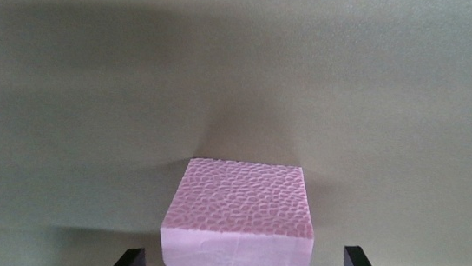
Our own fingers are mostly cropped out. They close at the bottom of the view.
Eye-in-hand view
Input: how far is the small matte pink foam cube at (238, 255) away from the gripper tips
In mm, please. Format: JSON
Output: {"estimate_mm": 36}
